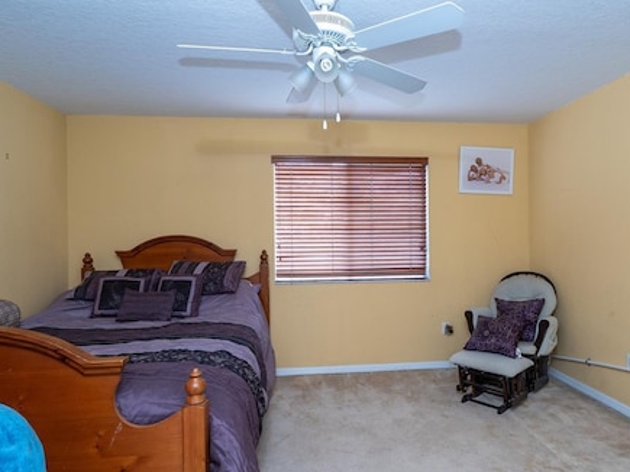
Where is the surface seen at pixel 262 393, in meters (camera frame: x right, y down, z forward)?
(-0.29, 0.90, 2.44)

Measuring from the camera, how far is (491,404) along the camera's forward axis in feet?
10.0

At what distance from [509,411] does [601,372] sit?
82cm

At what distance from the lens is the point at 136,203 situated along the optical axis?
13.0 ft

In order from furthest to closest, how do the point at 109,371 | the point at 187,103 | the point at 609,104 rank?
1. the point at 187,103
2. the point at 609,104
3. the point at 109,371

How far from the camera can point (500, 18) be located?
2.04 meters

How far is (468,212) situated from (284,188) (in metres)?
1.81

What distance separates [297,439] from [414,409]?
931mm

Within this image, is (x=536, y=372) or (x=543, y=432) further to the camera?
(x=536, y=372)

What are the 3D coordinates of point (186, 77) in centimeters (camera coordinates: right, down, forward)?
(-86, -107, 295)

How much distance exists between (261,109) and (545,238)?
2.84 m

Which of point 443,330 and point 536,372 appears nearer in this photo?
point 536,372

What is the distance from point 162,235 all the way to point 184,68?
1668 mm

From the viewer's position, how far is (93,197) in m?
3.96

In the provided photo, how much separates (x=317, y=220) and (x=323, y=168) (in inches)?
19.5

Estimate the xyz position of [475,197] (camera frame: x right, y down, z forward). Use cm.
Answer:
(161, -38, 407)

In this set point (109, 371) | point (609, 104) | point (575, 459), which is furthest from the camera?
point (609, 104)

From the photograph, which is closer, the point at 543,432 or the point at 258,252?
the point at 543,432

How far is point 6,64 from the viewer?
110 inches

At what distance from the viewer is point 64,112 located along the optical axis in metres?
3.86

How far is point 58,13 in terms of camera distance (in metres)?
2.15

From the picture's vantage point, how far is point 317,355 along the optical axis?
13.0 feet

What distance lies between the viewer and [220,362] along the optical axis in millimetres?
2094
